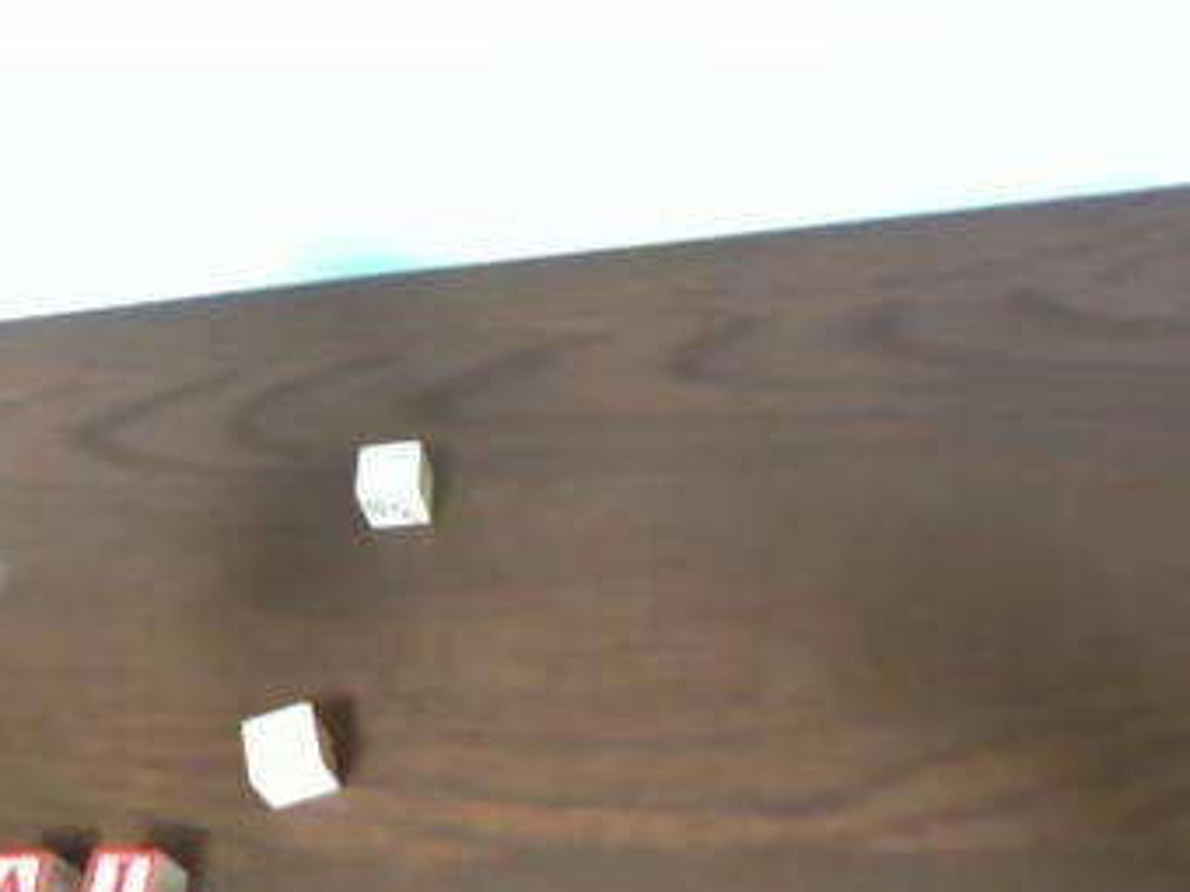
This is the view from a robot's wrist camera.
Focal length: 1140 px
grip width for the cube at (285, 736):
37 mm
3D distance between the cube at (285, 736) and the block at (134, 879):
83 mm
